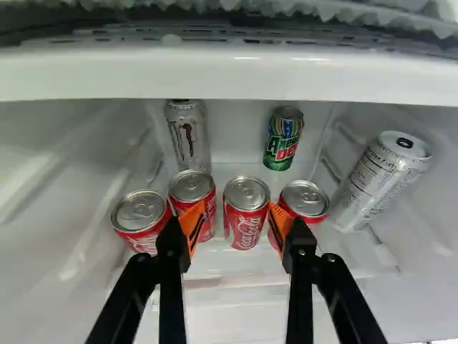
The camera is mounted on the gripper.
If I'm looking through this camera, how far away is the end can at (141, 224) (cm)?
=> 17.0 cm.
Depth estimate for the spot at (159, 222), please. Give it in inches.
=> 6.9 in.
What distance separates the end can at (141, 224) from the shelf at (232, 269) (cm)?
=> 14.0 cm.
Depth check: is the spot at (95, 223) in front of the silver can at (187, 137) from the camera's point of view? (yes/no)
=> Yes.
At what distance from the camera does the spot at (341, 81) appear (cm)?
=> 6.3 cm.
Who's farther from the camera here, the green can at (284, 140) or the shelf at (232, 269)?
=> The green can.
